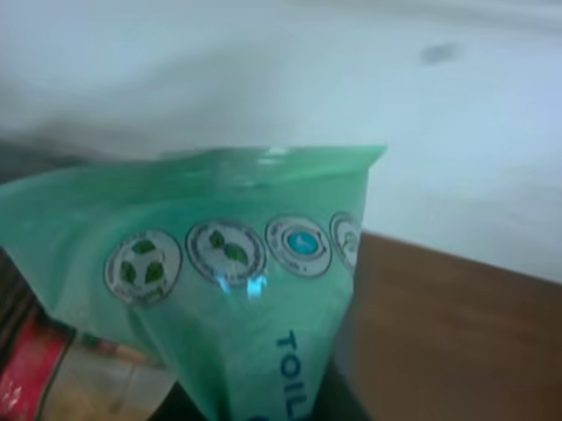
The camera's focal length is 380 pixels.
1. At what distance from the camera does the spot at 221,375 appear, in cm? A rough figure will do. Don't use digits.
Seven centimetres
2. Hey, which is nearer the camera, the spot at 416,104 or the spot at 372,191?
The spot at 416,104
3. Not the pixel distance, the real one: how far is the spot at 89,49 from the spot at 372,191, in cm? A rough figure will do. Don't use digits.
Forty-three centimetres
